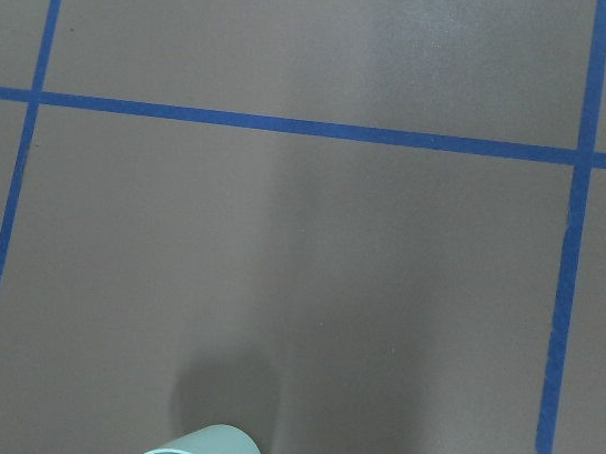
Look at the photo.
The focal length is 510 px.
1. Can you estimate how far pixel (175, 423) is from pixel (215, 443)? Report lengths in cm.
7.3 cm
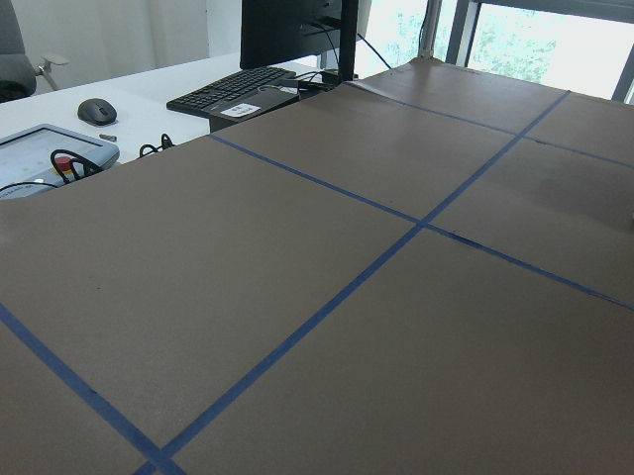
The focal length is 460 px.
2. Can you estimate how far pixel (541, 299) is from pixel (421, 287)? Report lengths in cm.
12.4 cm
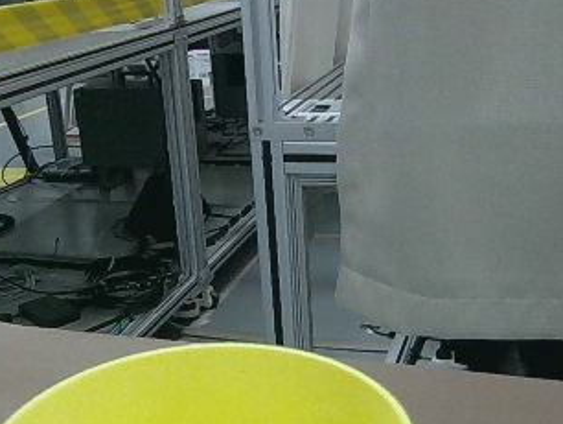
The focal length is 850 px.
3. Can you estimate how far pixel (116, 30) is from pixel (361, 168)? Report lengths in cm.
115.9 cm
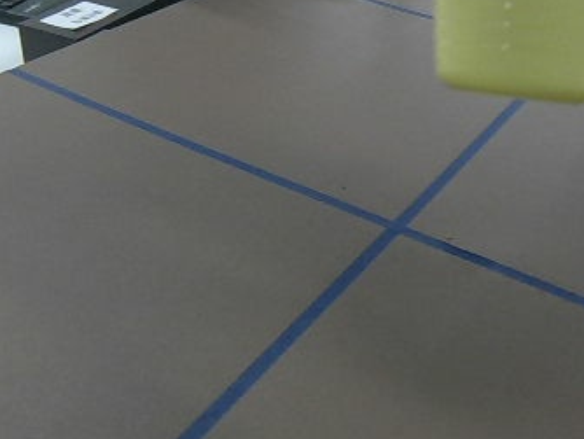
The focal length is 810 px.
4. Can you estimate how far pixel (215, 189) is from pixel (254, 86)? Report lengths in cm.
17.1 cm
